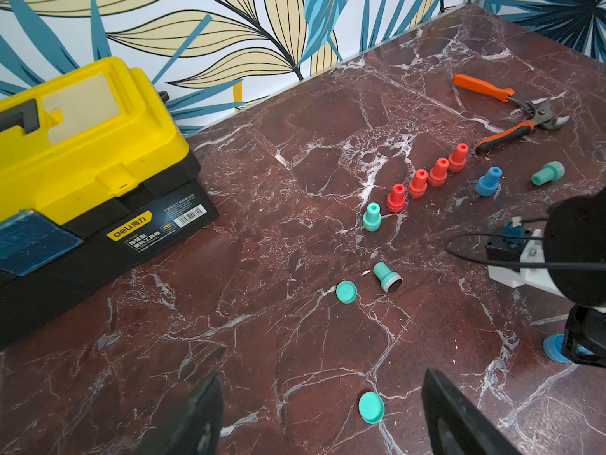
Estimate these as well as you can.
**Question:** Does the TCP fall short of the yellow toolbox located at (x=78, y=192) after 30 centimeters along its heading?
**Answer:** no

**Question:** Give the distance from the end effector fingertips to the teal cap located at (x=371, y=403).
**Answer:** The separation between the fingertips and the teal cap located at (x=371, y=403) measures 23 centimeters.

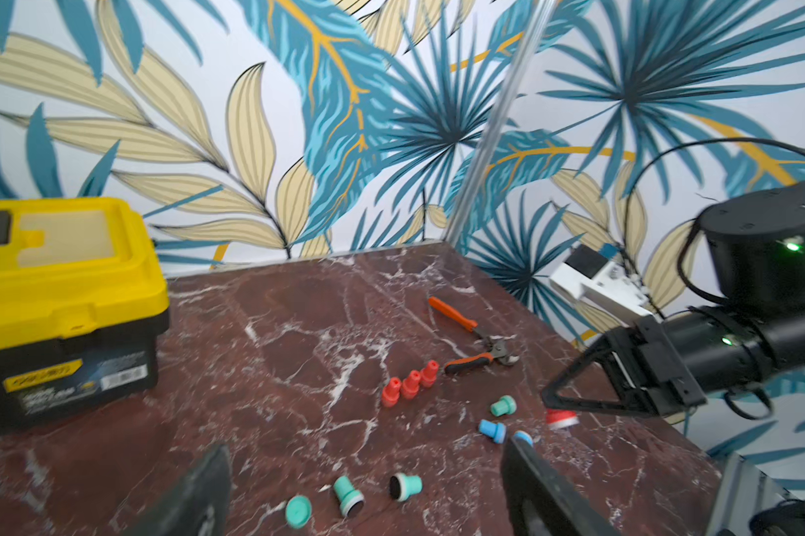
**Question:** Does the TCP fall short of the teal cap located at (x=297, y=507) after 23 centimeters along its heading?
**Answer:** no

